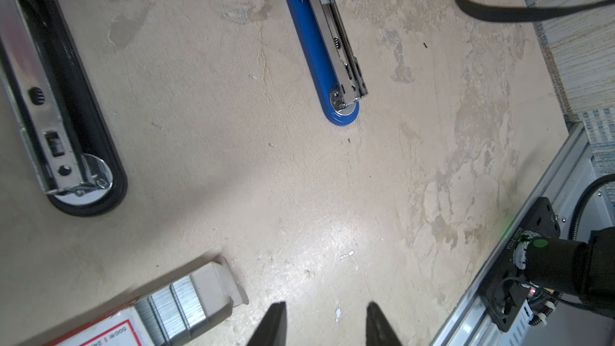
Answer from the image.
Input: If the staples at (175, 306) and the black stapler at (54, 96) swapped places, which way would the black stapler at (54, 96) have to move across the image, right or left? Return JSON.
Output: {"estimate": "right"}
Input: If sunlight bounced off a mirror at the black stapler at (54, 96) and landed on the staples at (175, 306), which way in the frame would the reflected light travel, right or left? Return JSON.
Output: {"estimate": "right"}
